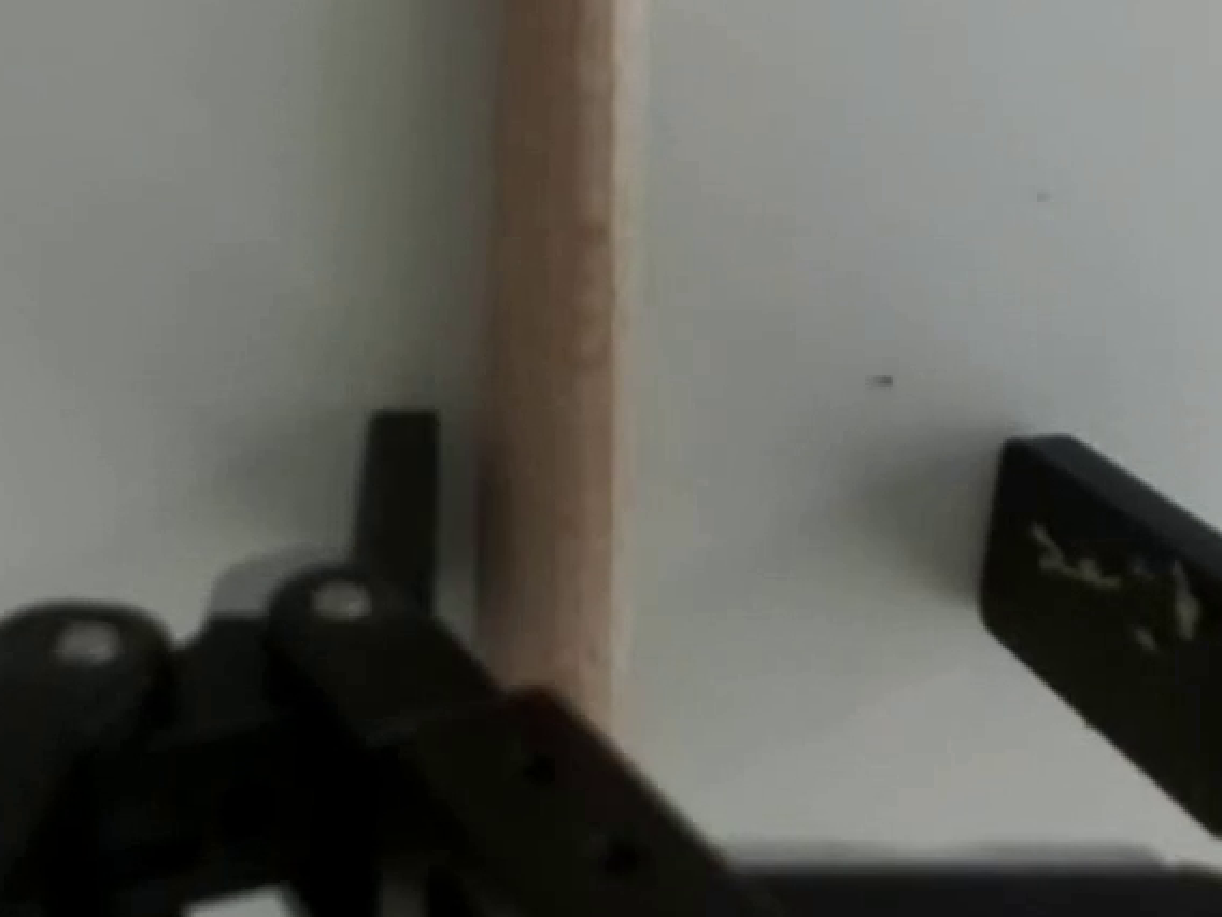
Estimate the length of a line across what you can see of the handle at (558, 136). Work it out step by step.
Real size ≈ 1.4 cm
Edges: (497, 134), (634, 139)
Size in pixels = √((634 - 497)² + (139 - 134)²) = 137 px
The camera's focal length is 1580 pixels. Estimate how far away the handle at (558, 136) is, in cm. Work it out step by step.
Distance from the camera = focal length × real size / size in pixels = 1580 × 1.4 / 137 = 16.1 cm
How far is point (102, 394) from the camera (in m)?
0.166
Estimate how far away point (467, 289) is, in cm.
16.2
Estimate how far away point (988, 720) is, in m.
0.168
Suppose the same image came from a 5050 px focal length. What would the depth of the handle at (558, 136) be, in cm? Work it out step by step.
Distance from the camera = focal length × real size / size in pixels = 5050 × 1.4 / 137 = 51.6 cm
